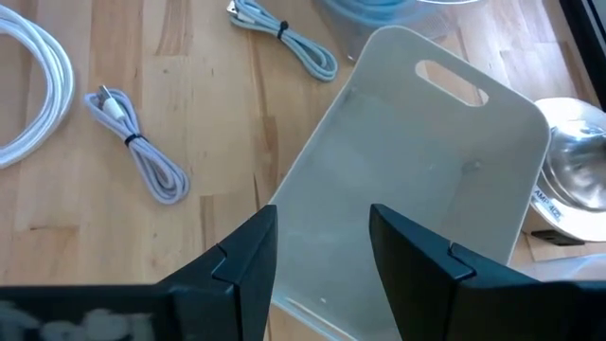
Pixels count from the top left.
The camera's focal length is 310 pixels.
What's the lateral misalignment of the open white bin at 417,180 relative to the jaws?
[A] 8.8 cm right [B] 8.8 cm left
[A]
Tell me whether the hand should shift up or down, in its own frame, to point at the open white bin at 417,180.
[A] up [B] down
[B]
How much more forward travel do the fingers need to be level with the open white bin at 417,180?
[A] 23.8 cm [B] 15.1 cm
[B]
